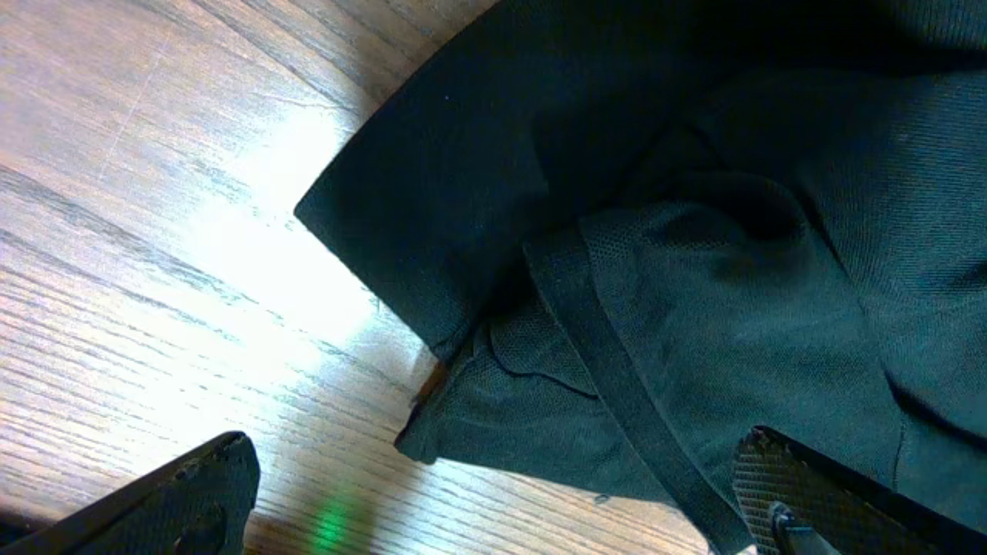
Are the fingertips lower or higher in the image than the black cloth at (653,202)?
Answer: In the image, the fingertips appear lower than the black cloth at (653,202).
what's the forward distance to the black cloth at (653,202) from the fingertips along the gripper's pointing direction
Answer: For the fingertips to be even with the black cloth at (653,202), the arm must advance 8.8 cm.
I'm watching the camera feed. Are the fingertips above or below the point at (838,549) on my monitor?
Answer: In the image, the fingertips are above the point at (838,549).
